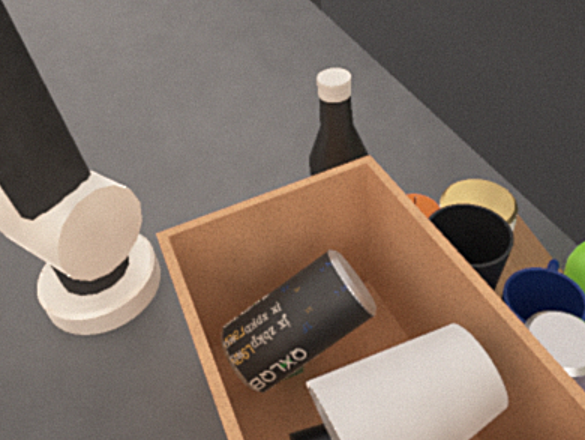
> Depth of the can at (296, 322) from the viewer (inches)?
18.1
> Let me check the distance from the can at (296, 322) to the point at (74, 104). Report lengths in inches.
26.5
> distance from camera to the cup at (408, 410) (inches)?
13.5
